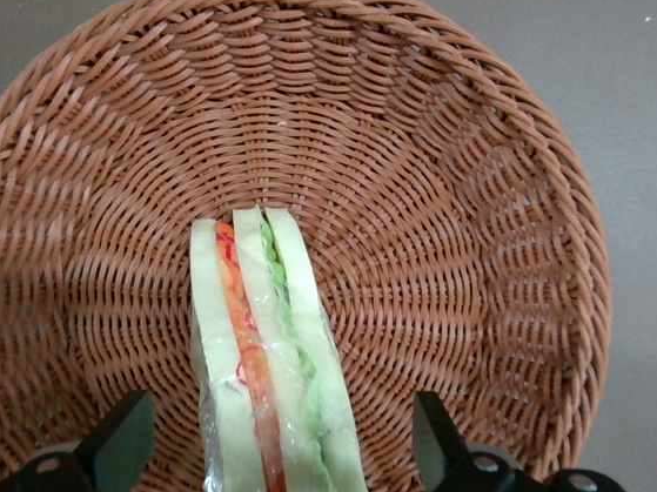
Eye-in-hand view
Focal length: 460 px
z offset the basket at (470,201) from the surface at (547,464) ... 3.3 cm
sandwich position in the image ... (270,378)
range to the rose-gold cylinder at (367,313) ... no rose-gold cylinder visible
